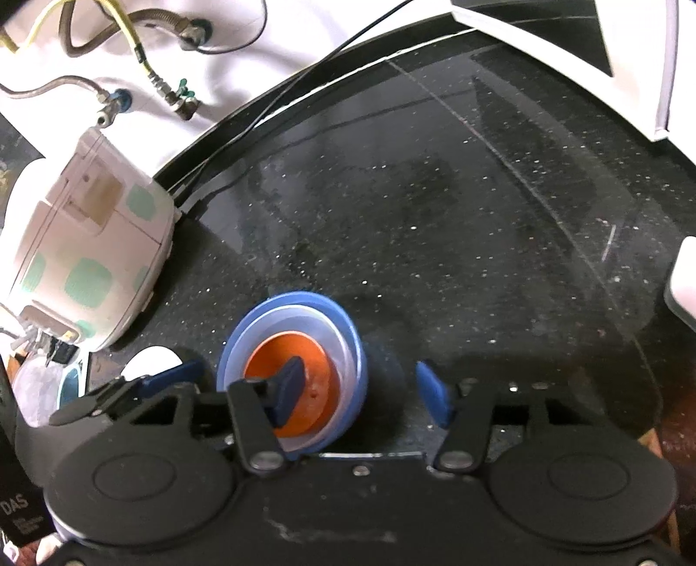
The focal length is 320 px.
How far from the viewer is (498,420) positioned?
0.258ft

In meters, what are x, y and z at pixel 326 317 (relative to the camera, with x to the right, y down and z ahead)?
(-0.018, 0.016, 0.163)

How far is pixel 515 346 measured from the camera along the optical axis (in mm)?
176

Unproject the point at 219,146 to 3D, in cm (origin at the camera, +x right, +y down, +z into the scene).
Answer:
(-24.3, -24.0, 48.4)

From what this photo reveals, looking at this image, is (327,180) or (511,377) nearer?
(511,377)

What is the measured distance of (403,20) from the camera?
388mm

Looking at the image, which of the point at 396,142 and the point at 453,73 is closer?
the point at 396,142

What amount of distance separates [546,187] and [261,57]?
446 millimetres

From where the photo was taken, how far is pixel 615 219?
18.0 centimetres

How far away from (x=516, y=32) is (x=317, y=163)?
0.288 meters

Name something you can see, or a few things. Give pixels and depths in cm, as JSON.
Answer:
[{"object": "back wall", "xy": [243, 76], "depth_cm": 41.1}]

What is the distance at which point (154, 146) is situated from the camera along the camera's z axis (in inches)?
17.62

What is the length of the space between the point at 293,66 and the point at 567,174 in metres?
0.431

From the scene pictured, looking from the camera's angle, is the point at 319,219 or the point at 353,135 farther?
the point at 353,135

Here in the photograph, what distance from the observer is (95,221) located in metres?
0.252

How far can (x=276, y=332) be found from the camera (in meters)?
0.174

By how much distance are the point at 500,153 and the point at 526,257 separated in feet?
0.361

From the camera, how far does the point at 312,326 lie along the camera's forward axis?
168 millimetres
